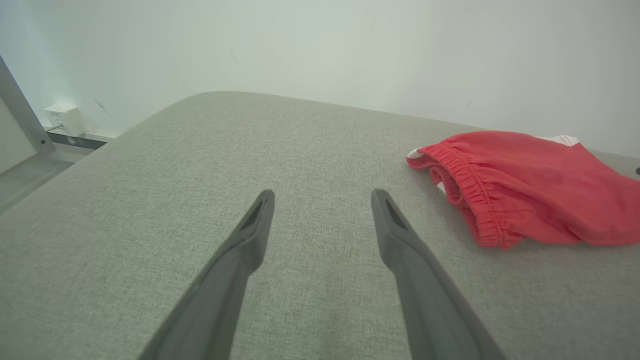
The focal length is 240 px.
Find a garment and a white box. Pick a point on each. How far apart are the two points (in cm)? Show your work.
Garment: pixel (514, 199), depth ≈ 18.5 cm
White box: pixel (63, 114), depth ≈ 68.0 cm
Difference in the image plane ≈ 95.3 cm
Depth difference = 68.0 - 18.5 = 49.5 cm
Distance = √(difference in the image plane² + depth difference²) = √(95.3² + 49.5²) = 107.4 cm
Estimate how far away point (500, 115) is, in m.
0.572
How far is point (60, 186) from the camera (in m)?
0.229
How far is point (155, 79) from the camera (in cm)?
63.1
